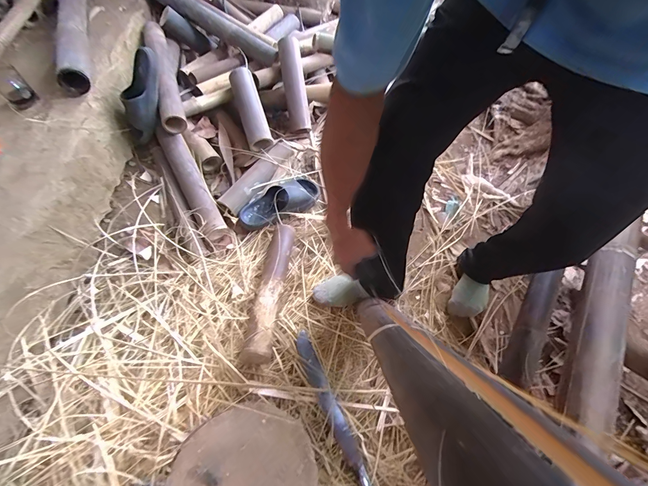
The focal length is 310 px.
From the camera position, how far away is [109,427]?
61.6 centimetres

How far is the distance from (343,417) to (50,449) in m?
0.568

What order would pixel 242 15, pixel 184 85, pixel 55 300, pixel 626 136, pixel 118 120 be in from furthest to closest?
pixel 242 15
pixel 184 85
pixel 118 120
pixel 55 300
pixel 626 136

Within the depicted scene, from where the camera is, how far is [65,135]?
0.785 meters

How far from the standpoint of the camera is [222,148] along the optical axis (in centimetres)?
106.5

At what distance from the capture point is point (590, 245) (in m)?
0.471

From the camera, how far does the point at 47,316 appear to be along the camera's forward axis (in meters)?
0.683

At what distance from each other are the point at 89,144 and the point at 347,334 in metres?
0.850

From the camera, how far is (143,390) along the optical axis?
670 millimetres

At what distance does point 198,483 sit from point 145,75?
1.031m

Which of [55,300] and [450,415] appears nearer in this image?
[450,415]

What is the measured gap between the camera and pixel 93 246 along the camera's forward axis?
81.6 cm

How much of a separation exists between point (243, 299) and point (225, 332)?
96 millimetres

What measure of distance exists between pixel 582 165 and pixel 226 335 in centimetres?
79.9

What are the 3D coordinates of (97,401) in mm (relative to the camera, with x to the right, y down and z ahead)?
(-479, 334, 647)

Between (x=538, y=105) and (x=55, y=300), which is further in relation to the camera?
(x=538, y=105)

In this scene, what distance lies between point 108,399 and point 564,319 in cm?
114.2

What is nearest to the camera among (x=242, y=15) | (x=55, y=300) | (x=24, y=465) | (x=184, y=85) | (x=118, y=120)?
(x=24, y=465)

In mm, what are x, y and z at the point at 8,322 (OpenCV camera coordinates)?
(-636, 160, 617)

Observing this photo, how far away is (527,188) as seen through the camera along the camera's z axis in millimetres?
1035

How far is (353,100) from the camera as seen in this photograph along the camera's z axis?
0.410 meters

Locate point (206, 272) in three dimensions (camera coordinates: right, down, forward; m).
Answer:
(-0.331, 0.082, 0.865)
